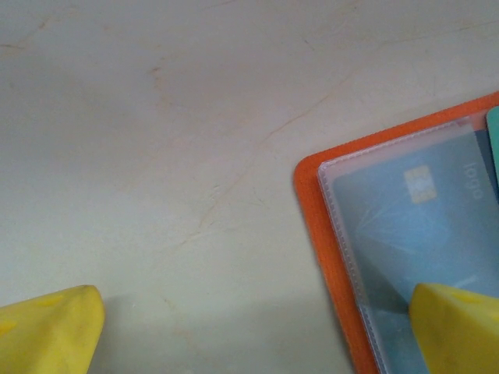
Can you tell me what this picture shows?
It shows an orange-edged card holder with a card behind its clear window, lying on a pale veined surface near my yellow fingertips.
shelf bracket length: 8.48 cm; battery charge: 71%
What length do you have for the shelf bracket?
The shelf bracket is 8.48 cm long.
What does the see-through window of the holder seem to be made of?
Clear plastic
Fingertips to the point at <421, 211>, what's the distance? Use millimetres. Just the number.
63
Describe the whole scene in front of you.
A pale, marble-look surface with thin brownish veins fills most of the view. On the right lies an orange-edged holder with a clear stitched window, showing a bluish-grey card inside. My two yellow gripper fingertips poke in at the lower left and lower right.
